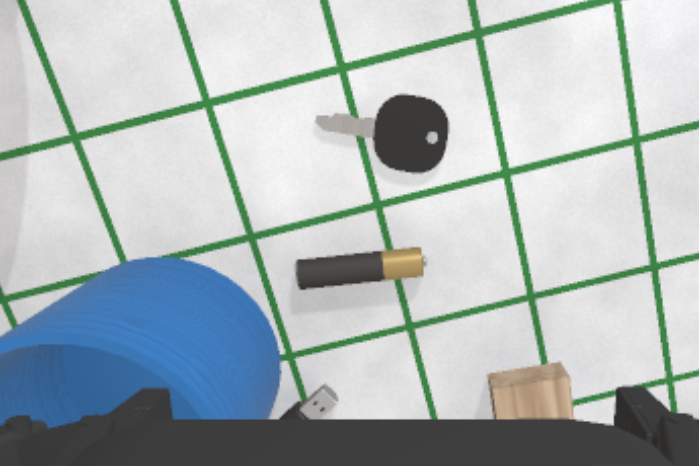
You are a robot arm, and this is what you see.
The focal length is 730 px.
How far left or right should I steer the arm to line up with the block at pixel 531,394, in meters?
right 0.045
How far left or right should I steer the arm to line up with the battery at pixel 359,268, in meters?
left 0.016
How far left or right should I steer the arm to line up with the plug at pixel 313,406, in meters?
left 0.034
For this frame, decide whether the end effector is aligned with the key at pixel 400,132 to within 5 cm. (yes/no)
No
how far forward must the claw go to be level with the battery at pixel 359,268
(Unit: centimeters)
8.6
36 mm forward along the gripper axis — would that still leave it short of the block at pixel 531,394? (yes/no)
Yes
